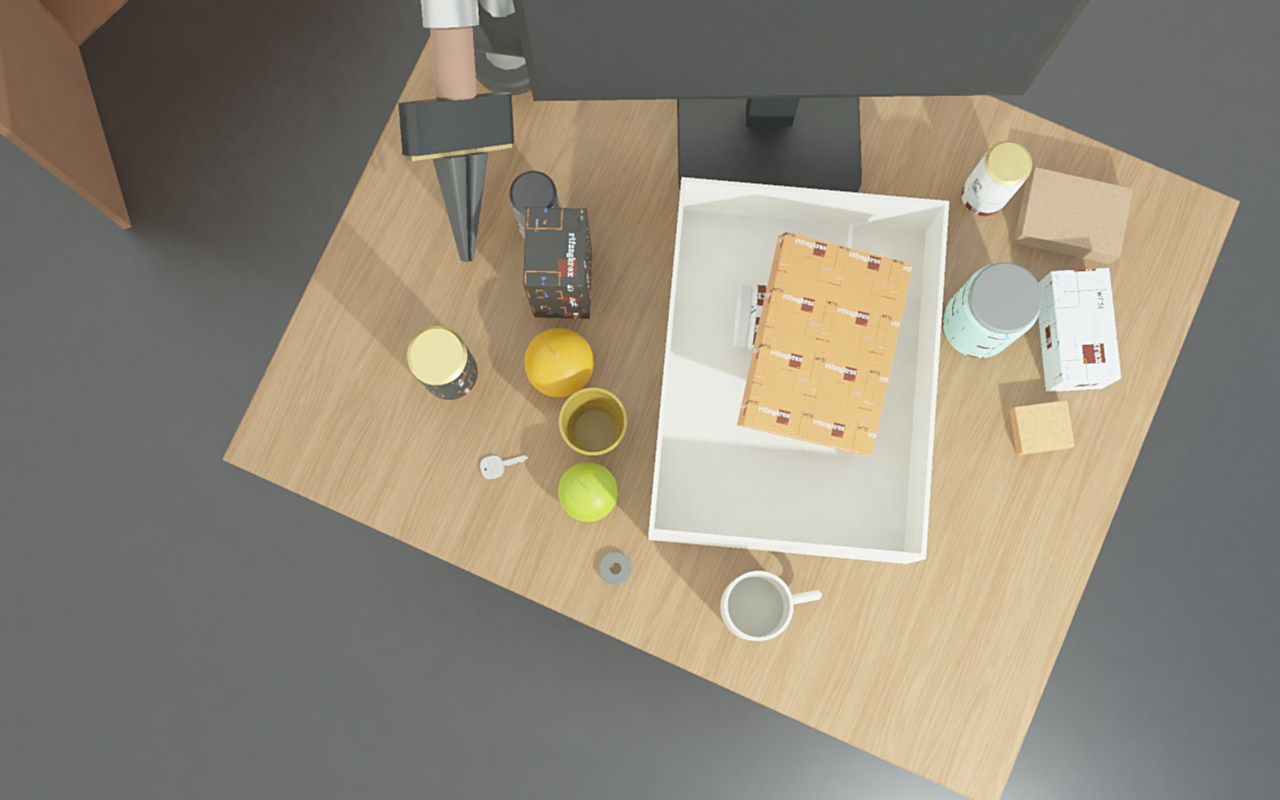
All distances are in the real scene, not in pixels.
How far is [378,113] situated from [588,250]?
3.826 feet

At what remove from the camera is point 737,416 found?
1809 mm

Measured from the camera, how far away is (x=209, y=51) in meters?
2.793

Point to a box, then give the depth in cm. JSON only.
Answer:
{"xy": [1073, 215], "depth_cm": 180.4}

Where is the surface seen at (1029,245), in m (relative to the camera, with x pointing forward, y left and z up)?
(1.837, -0.464, 0.184)

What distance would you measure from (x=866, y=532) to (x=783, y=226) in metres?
0.376

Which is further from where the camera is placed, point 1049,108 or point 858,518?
point 1049,108

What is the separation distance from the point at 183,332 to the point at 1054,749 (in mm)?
1667

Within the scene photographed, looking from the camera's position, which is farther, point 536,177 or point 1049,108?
point 1049,108

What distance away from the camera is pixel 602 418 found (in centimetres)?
180.8

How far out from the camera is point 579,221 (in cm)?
166.9

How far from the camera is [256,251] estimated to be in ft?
8.982

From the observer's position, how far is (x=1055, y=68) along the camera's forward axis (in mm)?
2784

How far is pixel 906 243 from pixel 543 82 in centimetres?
48.2

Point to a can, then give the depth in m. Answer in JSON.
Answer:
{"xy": [442, 362], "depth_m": 1.698}

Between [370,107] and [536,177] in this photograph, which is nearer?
[536,177]

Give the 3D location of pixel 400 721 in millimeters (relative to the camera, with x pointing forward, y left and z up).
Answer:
(2615, 406, -545)

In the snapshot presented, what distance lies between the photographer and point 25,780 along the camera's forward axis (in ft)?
8.536

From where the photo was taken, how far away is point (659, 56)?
1.596 metres
